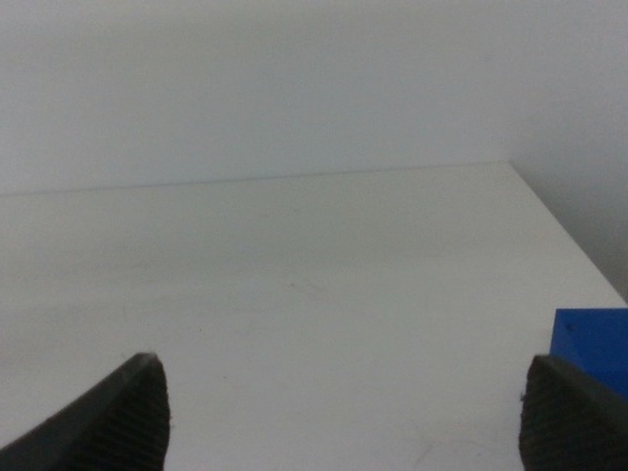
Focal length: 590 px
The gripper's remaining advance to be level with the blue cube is 143 millimetres.
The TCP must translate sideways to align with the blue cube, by 137 millimetres to the right.
